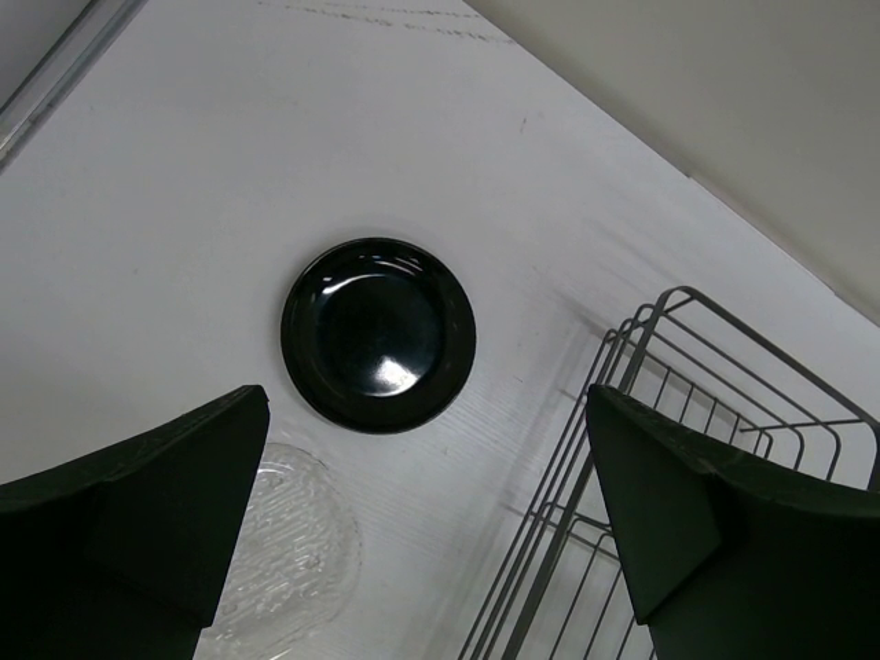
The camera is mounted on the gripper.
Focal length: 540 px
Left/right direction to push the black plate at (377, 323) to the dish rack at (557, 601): right.
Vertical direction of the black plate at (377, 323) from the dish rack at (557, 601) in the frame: up
